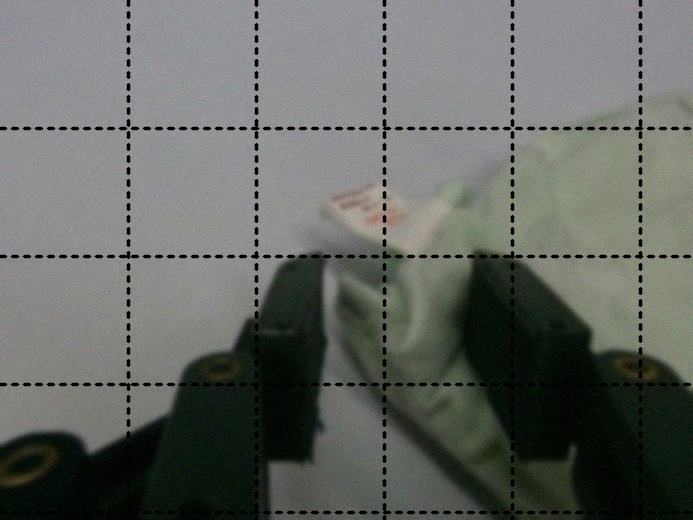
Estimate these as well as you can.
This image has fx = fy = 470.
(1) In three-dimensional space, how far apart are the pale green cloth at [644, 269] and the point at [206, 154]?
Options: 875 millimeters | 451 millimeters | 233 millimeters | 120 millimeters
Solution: 120 millimeters
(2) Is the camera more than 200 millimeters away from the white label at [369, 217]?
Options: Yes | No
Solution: No
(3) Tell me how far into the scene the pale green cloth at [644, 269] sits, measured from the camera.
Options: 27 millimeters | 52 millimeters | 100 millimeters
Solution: 100 millimeters
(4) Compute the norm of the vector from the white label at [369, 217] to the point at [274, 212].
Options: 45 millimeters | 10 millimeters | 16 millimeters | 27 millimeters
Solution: 45 millimeters
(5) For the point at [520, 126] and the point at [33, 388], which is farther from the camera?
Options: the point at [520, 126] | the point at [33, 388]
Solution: the point at [520, 126]
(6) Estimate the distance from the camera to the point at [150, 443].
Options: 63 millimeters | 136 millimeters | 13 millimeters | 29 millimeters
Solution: 63 millimeters
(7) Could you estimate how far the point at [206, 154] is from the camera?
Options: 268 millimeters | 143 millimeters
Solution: 143 millimeters
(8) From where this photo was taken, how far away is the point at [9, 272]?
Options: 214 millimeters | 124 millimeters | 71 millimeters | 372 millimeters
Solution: 124 millimeters
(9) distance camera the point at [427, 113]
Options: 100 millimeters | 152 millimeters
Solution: 152 millimeters
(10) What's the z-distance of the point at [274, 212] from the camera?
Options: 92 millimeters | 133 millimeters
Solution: 133 millimeters
